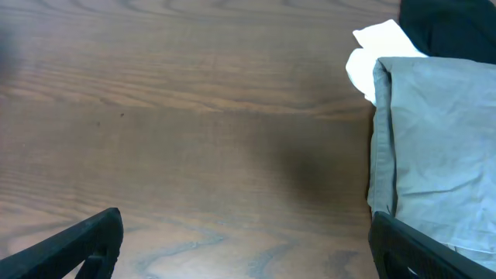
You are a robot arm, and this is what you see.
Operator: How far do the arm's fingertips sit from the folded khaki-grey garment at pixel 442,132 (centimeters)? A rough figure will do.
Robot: 31
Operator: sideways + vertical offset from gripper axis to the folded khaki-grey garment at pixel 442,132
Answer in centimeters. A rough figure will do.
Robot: 23 right; 4 down
